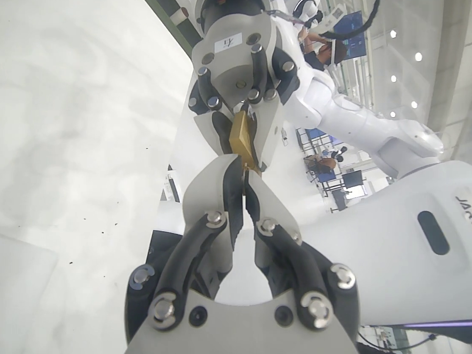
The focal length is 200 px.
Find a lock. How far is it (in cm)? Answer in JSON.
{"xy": [240, 136], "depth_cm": 12.3}
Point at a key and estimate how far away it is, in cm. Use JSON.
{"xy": [246, 167], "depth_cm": 13.3}
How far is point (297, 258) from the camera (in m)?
0.076
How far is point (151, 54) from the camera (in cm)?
45.1
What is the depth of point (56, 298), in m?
0.196
